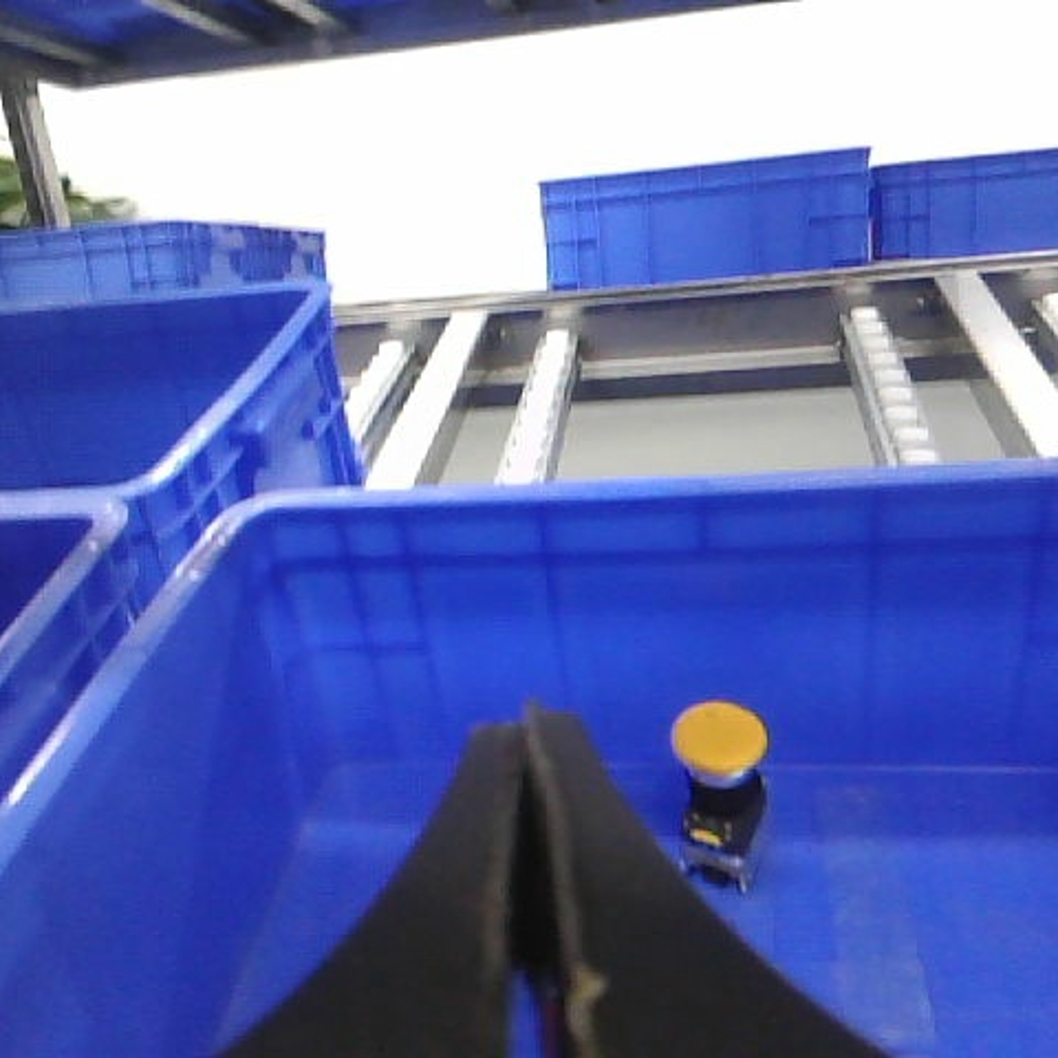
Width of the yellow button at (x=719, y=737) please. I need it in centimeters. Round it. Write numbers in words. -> Four centimetres
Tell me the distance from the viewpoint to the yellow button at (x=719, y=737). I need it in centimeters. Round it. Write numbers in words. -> Forty-five centimetres
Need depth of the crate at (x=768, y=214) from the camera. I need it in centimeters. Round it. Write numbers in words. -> One hundred forty-four centimetres
